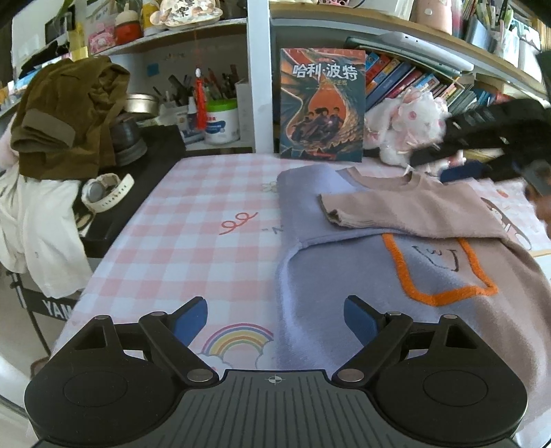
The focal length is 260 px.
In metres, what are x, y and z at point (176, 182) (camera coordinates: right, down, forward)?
(-0.180, -0.098, 0.432)

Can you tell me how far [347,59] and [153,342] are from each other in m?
0.514

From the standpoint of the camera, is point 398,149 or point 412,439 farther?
point 398,149

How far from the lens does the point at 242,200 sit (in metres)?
0.377

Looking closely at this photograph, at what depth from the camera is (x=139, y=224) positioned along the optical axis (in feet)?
1.100

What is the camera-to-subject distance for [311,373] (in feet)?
0.197

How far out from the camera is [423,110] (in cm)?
39.2

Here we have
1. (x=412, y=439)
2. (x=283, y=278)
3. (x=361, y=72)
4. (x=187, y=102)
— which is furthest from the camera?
(x=187, y=102)

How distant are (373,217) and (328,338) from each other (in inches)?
6.28

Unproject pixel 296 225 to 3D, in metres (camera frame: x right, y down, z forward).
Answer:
(0.023, -0.014, 0.299)

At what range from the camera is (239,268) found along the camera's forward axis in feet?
0.883

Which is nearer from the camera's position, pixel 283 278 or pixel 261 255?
pixel 283 278

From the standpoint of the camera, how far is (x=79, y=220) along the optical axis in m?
0.316

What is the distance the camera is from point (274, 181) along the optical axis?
425 mm

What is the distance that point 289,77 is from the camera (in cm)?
42.6

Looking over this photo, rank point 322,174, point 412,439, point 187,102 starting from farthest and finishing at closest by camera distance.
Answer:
1. point 187,102
2. point 322,174
3. point 412,439

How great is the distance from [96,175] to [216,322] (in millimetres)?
333

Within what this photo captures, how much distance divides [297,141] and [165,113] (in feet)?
1.178

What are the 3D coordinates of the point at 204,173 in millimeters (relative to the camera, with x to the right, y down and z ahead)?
(-133, -118, 454)

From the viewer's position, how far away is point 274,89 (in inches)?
18.10

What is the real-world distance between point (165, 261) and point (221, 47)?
0.667 m

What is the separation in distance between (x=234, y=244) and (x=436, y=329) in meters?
0.249

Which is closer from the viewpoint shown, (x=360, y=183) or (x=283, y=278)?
(x=283, y=278)
